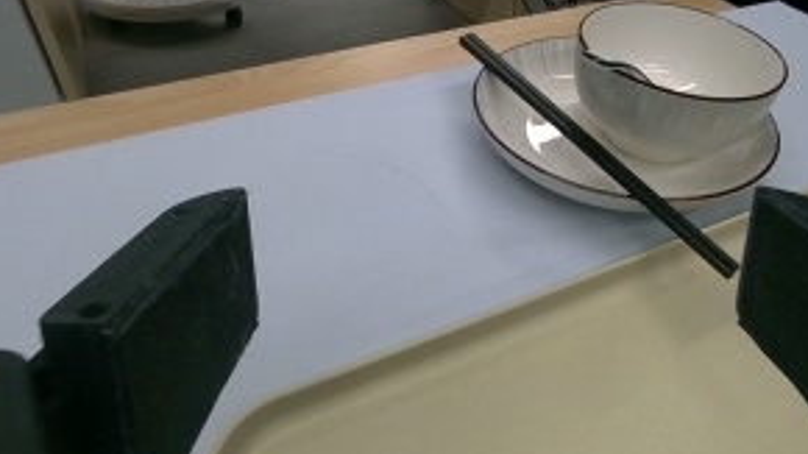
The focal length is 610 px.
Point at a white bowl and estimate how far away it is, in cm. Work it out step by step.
Pixel: (670, 118)
Edges: (578, 82), (784, 82)
Size in pixels = 784 − 578 = 206 px
True size ≈ 10.8 cm
Depth = focal length × true size ÷ size in pixels = 610 × 10.8 ÷ 206 = 32.0 cm
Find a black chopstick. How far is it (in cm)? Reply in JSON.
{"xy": [723, 263], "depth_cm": 25.9}
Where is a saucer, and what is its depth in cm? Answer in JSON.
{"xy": [686, 176], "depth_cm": 34.9}
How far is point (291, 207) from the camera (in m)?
0.33
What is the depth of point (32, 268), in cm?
28.9
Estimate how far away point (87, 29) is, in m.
1.74
